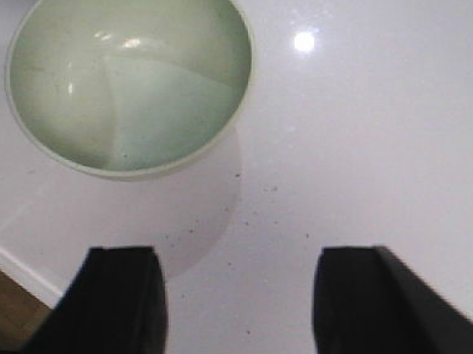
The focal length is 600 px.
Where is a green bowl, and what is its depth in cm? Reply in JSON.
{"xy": [128, 62], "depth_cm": 37.0}
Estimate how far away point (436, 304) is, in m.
0.090
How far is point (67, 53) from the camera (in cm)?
35.2
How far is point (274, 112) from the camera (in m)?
0.373
